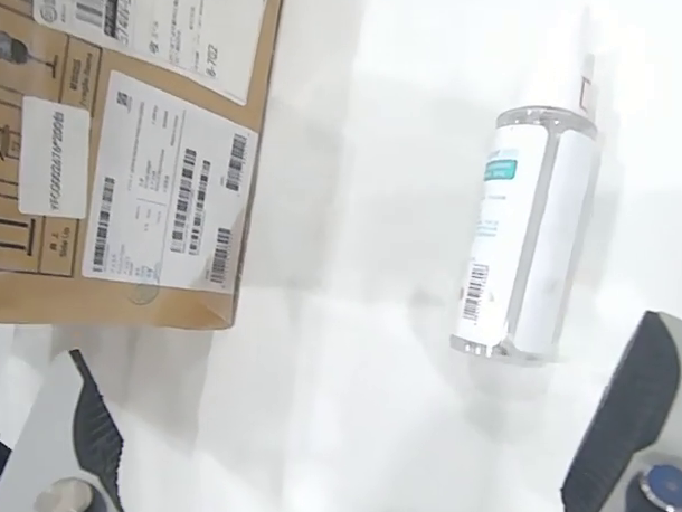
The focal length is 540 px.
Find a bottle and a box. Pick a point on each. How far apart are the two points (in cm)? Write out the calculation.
Bottle: at (541, 162), depth ≈ 19.9 cm
Box: at (29, 199), depth ≈ 24.2 cm
Gap in the image plane ≈ 21.9 cm
Depth gap = 24.2 − 19.9 = 4.3 cm
Total distance = √(gap in the image plane² + depth gap²) = √(21.9² + 4.3²) = 22.3 cm
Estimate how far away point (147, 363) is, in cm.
40.1
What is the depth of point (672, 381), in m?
0.085
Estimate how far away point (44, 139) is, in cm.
24.1
